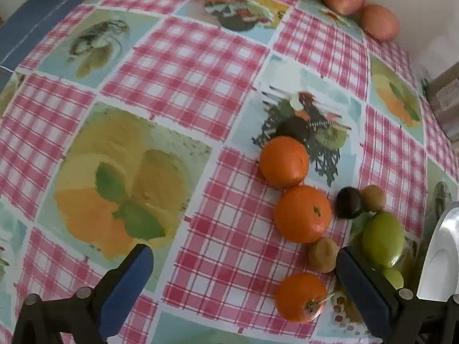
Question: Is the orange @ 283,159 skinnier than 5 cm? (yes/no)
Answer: Yes.

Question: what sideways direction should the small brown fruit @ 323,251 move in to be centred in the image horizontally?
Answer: left

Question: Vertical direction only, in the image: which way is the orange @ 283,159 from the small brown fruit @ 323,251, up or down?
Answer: up

